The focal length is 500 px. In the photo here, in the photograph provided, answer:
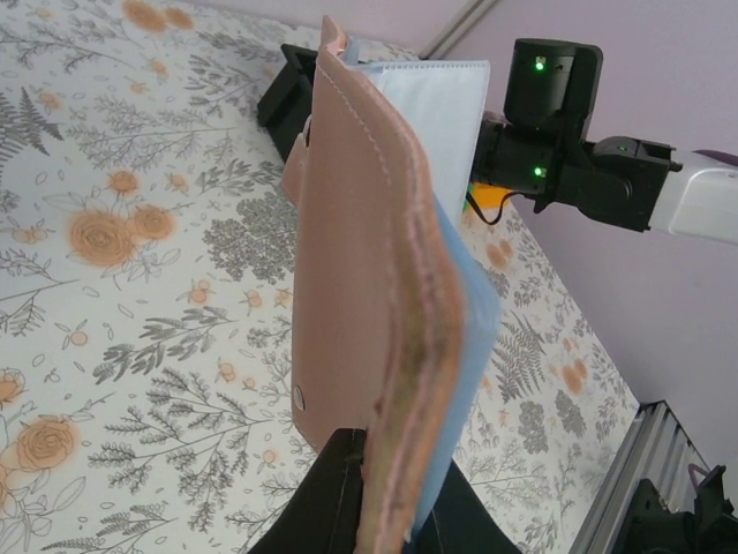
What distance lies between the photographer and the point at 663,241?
2.508ft

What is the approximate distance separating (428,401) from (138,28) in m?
0.53

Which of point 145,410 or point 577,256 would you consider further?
point 577,256

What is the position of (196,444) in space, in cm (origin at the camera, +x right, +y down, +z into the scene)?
(-11.3, 11.0, 32.9)

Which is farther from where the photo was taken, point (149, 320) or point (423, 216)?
point (149, 320)

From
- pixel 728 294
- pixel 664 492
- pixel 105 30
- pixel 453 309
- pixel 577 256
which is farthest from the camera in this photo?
pixel 577 256

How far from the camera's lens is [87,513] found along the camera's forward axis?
276mm

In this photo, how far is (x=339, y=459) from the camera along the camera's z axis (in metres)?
0.08

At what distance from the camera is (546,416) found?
1.948 ft

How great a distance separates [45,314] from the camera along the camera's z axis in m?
0.31

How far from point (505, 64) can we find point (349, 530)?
0.91m

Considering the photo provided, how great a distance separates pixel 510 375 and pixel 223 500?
0.37 meters

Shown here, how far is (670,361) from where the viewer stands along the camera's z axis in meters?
0.80

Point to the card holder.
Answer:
(382, 290)

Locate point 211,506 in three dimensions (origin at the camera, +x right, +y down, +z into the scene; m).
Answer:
(-0.100, 0.145, 0.317)

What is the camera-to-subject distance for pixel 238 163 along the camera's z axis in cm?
47.4

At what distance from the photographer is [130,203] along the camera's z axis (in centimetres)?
38.3
